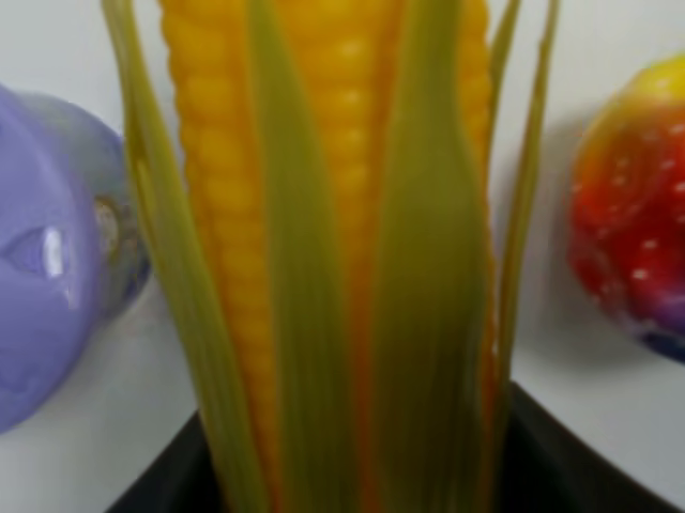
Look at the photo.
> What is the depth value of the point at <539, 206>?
17.3 centimetres, roughly.
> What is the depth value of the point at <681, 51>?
16.0 centimetres from the camera.
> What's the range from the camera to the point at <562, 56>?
Depth: 16.5 centimetres.
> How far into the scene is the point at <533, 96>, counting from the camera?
Close to 16.6 centimetres.
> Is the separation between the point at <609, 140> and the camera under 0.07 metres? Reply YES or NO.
NO
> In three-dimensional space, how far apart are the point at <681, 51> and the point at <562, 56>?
The distance is about 2.8 centimetres.
